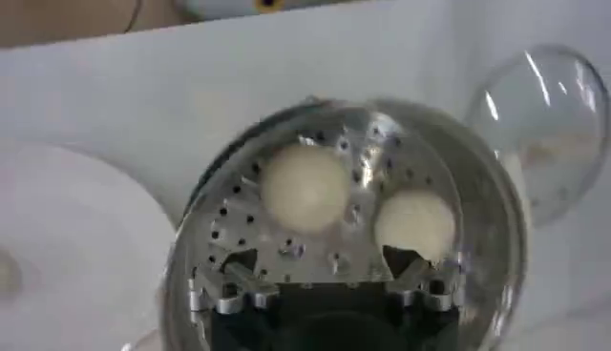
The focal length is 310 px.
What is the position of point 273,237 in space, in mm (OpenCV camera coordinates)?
(-32, 54, 289)

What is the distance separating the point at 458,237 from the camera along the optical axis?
0.320 m

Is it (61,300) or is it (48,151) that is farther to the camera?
(61,300)

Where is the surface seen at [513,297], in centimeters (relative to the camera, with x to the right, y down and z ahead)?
(18.1, 10.3, 27.1)

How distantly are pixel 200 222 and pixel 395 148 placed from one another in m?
0.190

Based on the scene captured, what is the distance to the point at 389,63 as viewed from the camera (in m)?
0.437

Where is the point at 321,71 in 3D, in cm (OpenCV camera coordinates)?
(1.8, -14.6, 41.7)

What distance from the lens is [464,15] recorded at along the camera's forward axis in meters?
0.447

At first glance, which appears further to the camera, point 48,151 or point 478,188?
point 48,151

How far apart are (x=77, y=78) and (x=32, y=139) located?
8.7 centimetres

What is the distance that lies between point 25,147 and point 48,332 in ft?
0.775

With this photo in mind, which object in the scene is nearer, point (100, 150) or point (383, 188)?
point (383, 188)

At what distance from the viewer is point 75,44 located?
0.348m

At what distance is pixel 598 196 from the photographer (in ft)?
1.844

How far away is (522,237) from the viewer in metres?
0.261

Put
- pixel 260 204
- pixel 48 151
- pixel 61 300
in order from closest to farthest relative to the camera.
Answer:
1. pixel 260 204
2. pixel 48 151
3. pixel 61 300

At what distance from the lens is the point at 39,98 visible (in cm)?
34.9

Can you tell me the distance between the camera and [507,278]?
27.3 centimetres

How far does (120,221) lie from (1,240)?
0.132 meters

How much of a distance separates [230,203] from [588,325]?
70.7 cm

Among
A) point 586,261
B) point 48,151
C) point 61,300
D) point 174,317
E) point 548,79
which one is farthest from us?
point 586,261

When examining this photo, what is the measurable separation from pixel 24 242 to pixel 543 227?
0.779 m

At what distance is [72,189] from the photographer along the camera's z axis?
36.3 centimetres
